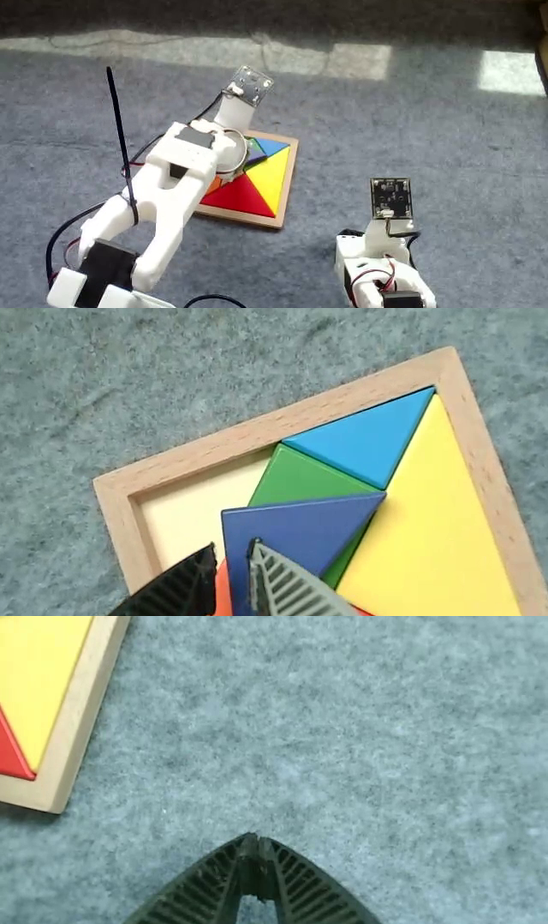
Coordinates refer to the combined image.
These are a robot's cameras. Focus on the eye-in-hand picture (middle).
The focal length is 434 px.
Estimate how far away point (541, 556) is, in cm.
13.4
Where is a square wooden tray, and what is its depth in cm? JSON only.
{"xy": [317, 415], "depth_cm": 13.4}
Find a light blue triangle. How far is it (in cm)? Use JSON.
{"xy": [364, 443], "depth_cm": 13.1}
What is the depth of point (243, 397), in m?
0.146
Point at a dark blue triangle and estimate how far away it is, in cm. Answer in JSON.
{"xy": [297, 538], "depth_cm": 12.7}
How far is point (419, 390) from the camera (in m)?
0.130
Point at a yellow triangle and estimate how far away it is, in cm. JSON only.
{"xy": [424, 552], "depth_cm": 12.9}
